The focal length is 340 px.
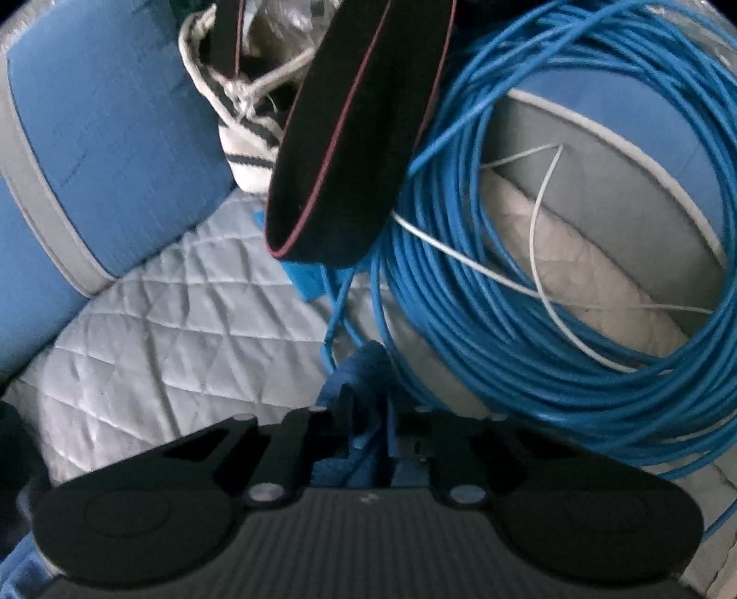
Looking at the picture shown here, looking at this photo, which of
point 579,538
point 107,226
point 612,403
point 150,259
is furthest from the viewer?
point 150,259

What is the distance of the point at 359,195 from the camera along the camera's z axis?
0.609 ft

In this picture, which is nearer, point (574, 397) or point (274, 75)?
point (574, 397)

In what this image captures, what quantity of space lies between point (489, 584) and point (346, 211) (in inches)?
7.18

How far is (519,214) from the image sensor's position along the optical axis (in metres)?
0.224

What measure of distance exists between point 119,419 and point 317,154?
0.226 meters

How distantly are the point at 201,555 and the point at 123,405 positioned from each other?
0.206 meters

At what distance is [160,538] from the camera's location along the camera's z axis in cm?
3.9

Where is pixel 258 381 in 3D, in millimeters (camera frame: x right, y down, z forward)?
(-64, 39, 189)

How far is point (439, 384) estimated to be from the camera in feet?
0.570

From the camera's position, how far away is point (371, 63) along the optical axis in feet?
0.516

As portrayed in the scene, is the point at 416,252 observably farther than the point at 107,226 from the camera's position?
No

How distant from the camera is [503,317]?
17.7cm

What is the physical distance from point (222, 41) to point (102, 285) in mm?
254

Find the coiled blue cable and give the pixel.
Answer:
(530, 322)

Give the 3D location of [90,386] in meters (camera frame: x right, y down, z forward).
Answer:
(-0.212, 0.055, 0.193)

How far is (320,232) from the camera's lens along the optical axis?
18.8 cm

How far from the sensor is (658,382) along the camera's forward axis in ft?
0.419
